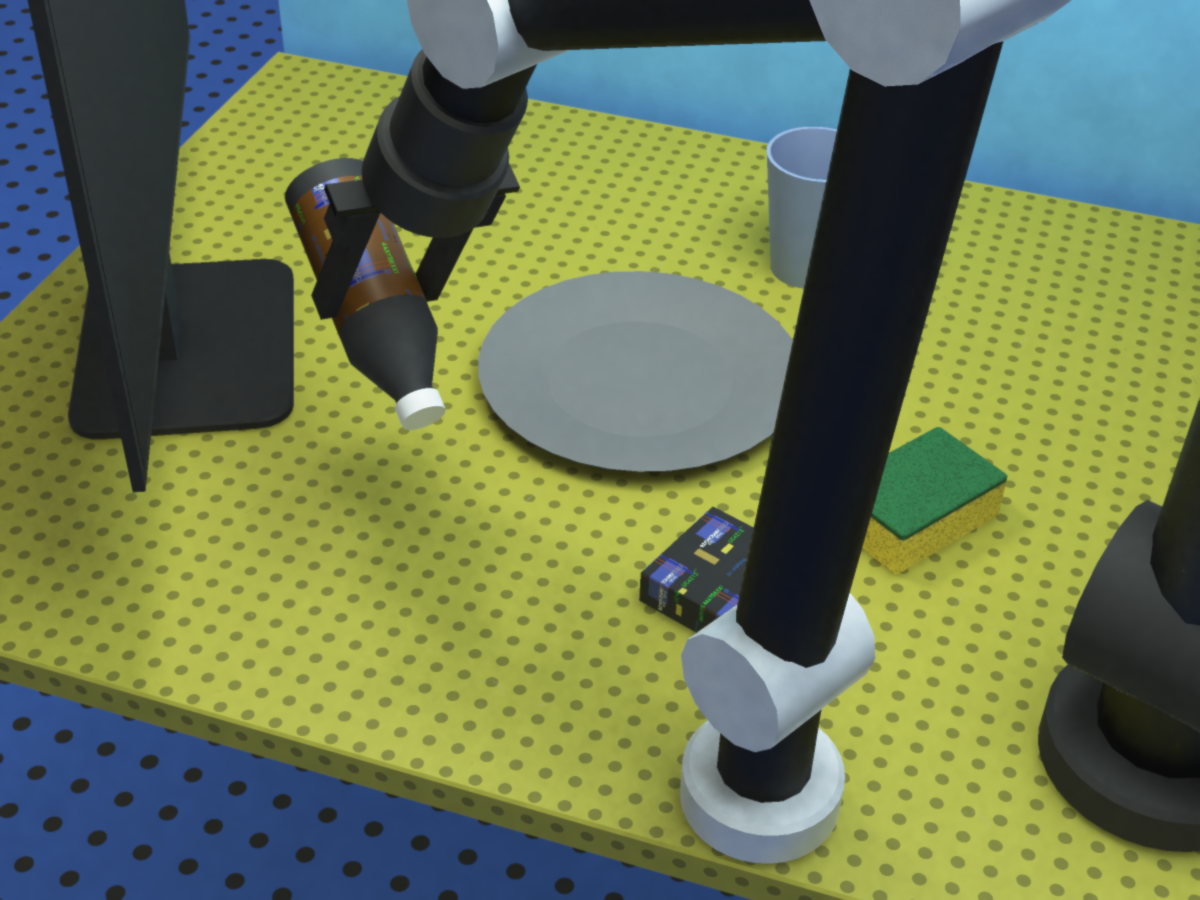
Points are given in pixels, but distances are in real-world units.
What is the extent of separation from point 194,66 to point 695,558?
229.9 centimetres

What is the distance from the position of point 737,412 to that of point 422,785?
1.348 feet

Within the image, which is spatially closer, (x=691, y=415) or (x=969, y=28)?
(x=969, y=28)

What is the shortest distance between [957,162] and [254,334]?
799mm

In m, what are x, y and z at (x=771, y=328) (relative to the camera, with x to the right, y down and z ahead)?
(0.140, -0.099, 1.382)

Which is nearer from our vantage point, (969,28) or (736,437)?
(969,28)

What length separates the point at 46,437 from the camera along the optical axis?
1.284m

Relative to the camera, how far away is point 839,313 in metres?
0.749

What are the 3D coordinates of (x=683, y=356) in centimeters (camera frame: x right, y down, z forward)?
(6.8, -7.6, 137.1)

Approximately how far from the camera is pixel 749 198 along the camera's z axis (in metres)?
1.560

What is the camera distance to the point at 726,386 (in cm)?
134.2

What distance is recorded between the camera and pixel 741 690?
92.3cm

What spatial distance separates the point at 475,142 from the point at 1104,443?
2.000ft

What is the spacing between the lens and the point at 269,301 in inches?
55.34

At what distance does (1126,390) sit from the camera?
1356 mm

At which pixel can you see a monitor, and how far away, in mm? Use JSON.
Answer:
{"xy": [127, 236], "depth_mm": 1063}

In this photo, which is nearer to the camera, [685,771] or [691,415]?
[685,771]

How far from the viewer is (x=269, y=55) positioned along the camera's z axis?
10.481 feet

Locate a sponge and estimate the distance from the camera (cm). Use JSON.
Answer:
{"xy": [930, 499], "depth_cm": 119.3}
